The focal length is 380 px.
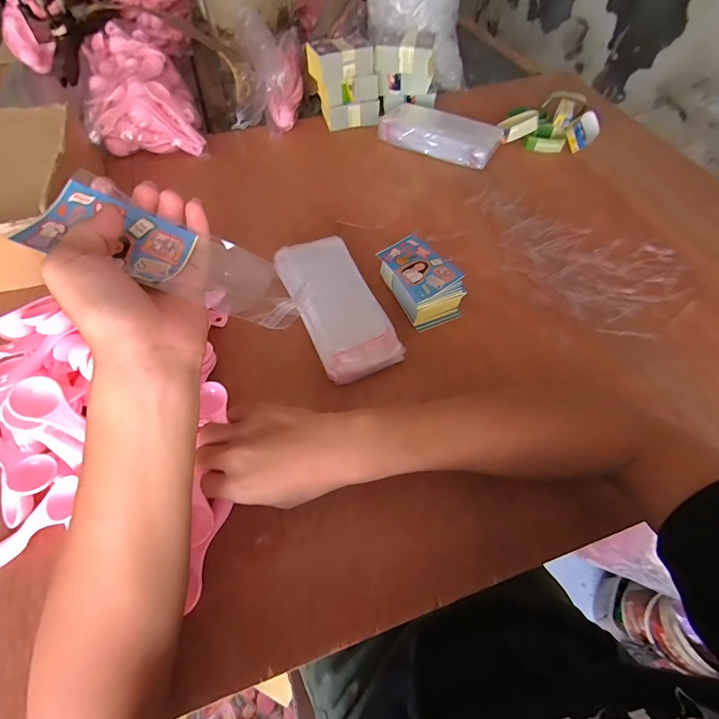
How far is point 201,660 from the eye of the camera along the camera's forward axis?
0.922ft

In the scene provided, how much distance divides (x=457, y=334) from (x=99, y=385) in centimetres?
35.6

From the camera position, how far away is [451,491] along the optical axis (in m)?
0.349

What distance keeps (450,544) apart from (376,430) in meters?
0.132

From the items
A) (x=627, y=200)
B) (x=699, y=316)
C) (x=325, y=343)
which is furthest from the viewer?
(x=627, y=200)

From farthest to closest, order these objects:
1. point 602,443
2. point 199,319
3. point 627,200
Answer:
point 627,200 > point 602,443 > point 199,319

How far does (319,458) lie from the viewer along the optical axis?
0.281 meters

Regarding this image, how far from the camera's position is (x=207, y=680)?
27.6 cm

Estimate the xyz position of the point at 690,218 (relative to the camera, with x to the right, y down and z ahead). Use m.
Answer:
(0.486, -0.207, 0.557)

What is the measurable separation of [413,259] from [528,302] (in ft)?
0.510

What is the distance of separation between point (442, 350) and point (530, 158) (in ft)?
1.475

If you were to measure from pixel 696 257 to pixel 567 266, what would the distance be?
185mm

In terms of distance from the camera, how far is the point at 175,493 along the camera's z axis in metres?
0.226

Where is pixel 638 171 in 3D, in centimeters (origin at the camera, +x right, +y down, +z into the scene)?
(44.3, -29.9, 60.4)

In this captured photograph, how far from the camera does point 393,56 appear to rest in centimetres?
63.8

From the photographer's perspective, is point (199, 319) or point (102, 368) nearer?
point (102, 368)

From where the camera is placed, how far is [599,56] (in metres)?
1.272

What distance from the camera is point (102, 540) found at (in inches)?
8.13

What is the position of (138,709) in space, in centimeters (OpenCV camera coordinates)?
(-12.4, 19.6, 21.3)

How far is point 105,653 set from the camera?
0.199 meters

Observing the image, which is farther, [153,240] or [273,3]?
[273,3]

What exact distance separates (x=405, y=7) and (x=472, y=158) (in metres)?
0.285

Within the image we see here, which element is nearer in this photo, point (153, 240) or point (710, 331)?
point (153, 240)
